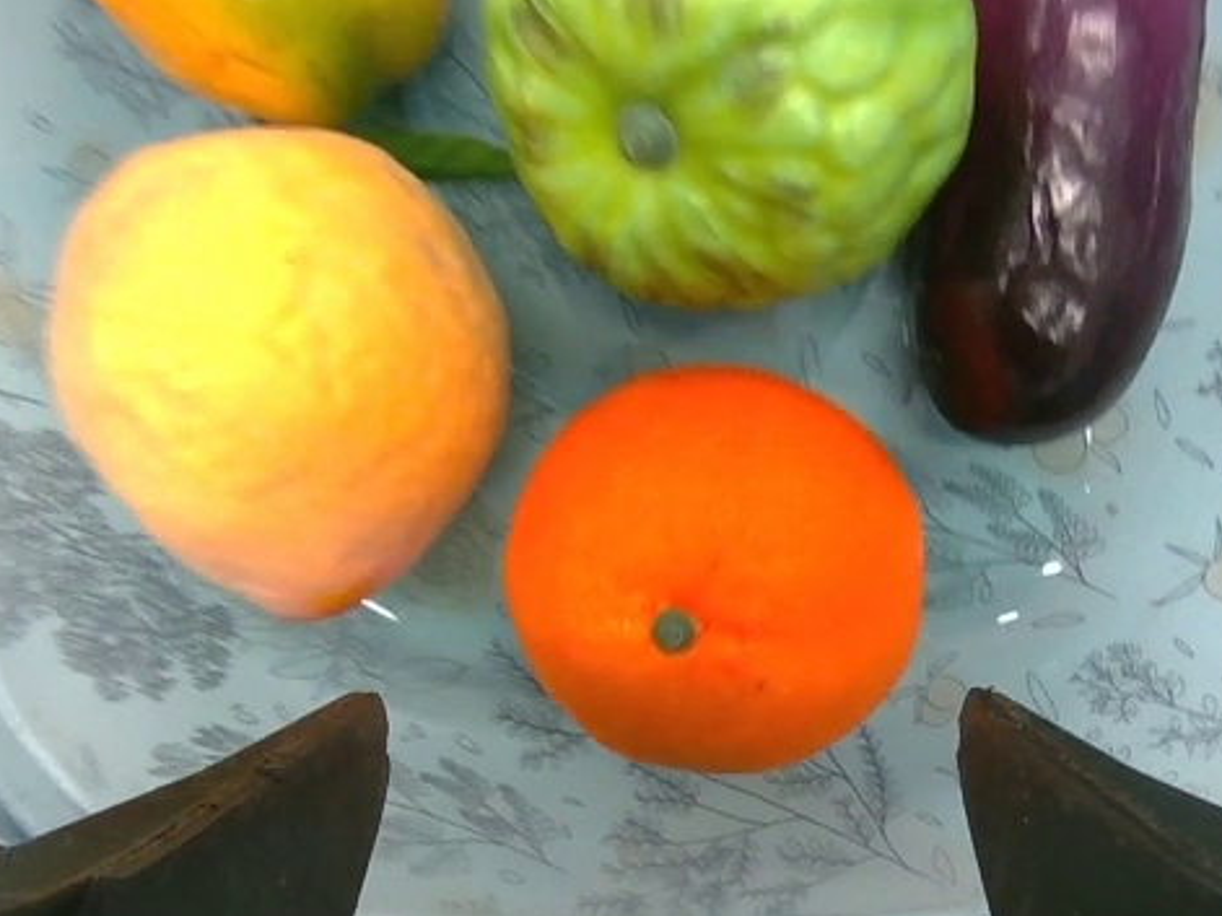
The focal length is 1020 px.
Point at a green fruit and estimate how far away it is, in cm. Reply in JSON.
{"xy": [735, 123], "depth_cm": 13.4}
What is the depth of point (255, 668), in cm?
25.0
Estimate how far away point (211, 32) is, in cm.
15.9
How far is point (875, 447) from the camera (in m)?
0.17
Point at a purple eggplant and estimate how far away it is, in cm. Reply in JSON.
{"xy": [1052, 240], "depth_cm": 16.2}
